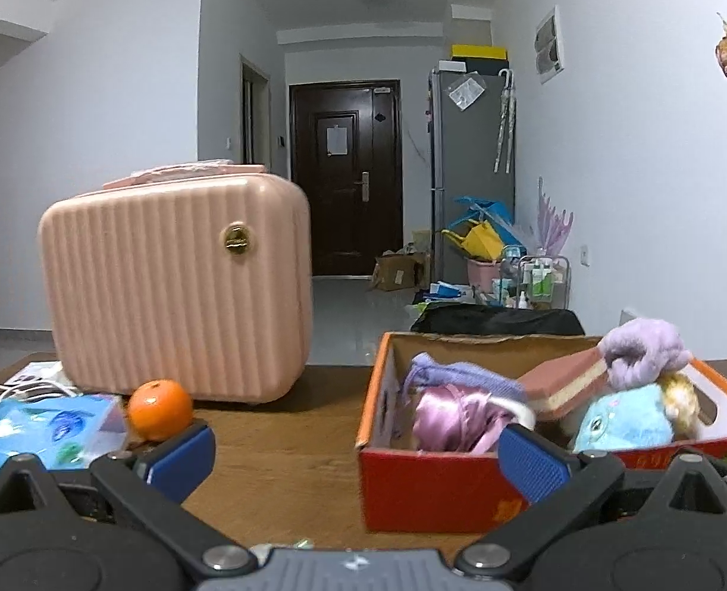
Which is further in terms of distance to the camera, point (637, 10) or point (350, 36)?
point (350, 36)

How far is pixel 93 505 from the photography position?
0.255 feet

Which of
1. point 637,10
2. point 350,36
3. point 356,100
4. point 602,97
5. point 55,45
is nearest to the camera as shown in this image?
point 637,10

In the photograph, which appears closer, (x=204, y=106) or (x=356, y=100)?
(x=204, y=106)

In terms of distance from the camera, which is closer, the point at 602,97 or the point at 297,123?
the point at 602,97

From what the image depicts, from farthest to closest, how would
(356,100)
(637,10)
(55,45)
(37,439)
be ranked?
(356,100) > (55,45) > (637,10) > (37,439)

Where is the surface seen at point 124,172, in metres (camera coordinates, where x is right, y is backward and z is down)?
(-1.531, -2.499, -0.808)

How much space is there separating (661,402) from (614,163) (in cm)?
143.0

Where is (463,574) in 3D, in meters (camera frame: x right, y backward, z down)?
(0.015, -0.055, 0.041)

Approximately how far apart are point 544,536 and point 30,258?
12.028ft

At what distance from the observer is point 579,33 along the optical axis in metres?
1.492

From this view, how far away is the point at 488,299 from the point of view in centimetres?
251.2

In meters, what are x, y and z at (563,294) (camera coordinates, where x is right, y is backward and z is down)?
(0.929, -1.929, -0.014)

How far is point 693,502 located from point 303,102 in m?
4.900

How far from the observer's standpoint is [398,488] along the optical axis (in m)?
0.256

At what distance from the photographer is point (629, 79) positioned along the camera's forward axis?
3.855ft

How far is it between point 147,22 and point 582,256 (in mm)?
2886

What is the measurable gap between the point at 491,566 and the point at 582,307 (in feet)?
6.275

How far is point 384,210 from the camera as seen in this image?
467.9cm

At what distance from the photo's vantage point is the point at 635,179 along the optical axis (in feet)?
4.092

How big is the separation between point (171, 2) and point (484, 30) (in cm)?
242.5

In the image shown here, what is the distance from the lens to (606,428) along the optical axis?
0.296 m

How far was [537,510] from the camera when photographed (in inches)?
2.78
